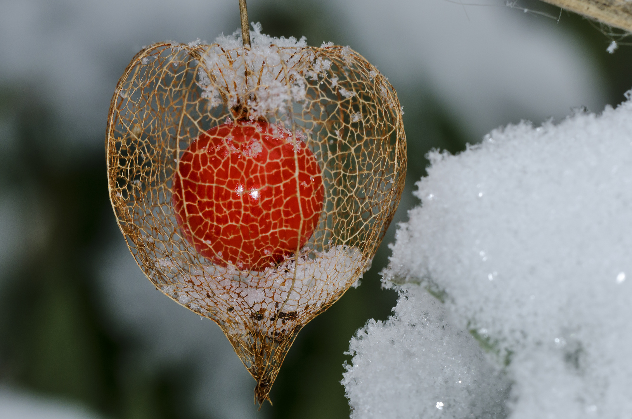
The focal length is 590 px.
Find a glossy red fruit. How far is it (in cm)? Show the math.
Position in the image: (247, 194)
Edges: (174, 201), (321, 186)
Span in the image = sqrt((321 - 174)^2 + (201 - 186)^2) = 148 px
True span: about 1.5 cm
Depth = focal length * true span / span in the image = 590 * 1.5 / 148 = 6.0 cm
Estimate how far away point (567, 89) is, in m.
0.083
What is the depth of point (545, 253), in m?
0.066
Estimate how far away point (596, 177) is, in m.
0.066
